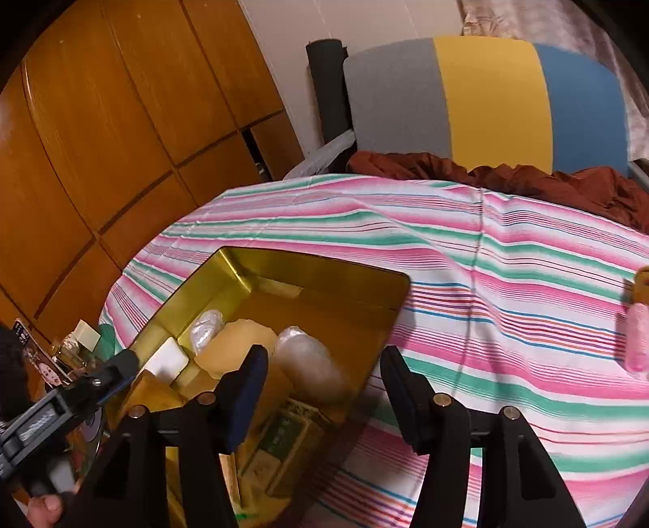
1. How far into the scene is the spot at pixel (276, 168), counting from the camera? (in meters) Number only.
1.214
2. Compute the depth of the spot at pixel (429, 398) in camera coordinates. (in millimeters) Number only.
76
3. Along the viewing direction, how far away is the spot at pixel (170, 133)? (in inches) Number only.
27.3
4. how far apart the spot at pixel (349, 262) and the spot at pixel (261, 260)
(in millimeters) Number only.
132
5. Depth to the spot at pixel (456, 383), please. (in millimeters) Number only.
158
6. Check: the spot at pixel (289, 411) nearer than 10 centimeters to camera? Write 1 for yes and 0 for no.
0
